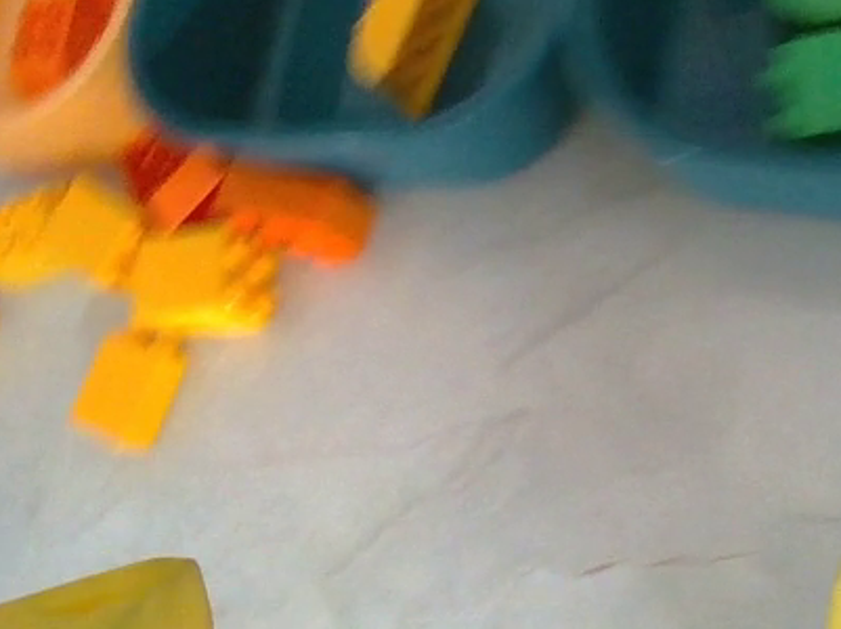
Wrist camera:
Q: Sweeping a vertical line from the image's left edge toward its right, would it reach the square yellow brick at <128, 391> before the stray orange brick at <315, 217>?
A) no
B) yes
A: B
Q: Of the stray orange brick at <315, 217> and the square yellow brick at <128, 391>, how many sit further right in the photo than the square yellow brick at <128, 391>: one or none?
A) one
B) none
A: A
